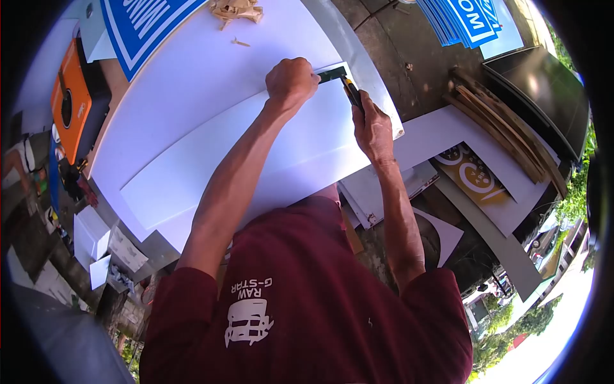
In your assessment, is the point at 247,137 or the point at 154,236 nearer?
the point at 247,137

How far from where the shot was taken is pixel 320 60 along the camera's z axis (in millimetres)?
364

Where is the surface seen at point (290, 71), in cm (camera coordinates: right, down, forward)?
(-2.0, -20.7, 27.4)

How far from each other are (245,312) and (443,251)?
3.021ft

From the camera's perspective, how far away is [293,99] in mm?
280

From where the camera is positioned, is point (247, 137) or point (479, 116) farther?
point (479, 116)

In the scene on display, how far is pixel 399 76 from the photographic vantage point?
952mm

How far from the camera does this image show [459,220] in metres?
0.77

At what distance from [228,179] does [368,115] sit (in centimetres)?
26.4

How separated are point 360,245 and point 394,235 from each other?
29.84 inches

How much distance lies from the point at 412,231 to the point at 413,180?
0.88 m

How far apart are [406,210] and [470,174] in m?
0.92

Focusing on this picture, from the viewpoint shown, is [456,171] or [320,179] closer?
[320,179]

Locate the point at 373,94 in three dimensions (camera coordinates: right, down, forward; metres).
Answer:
(0.173, -0.251, 0.410)

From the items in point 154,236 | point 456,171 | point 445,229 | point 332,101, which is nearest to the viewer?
point 332,101

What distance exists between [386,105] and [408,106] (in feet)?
2.86

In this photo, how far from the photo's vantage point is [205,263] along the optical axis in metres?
0.22

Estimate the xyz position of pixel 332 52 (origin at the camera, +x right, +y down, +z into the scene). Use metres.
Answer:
(0.068, -0.333, 0.355)

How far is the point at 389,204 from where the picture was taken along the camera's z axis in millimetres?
353

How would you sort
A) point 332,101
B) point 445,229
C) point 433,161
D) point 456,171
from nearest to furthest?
point 332,101 < point 445,229 < point 456,171 < point 433,161

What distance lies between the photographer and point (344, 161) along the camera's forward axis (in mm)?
503

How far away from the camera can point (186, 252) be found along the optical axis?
0.22 meters

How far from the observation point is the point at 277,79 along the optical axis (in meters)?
0.29
